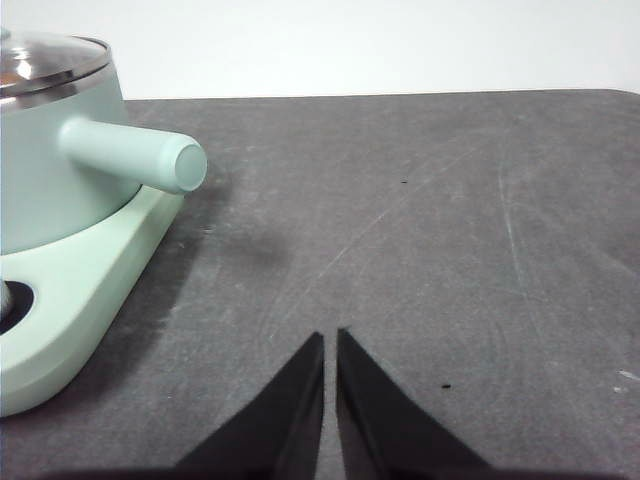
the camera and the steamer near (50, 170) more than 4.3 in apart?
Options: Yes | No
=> Yes
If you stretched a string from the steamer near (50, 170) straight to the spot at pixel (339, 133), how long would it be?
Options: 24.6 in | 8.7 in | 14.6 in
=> 14.6 in
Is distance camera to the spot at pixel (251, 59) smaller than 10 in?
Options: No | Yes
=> No
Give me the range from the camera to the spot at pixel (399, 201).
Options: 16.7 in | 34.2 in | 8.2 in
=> 16.7 in
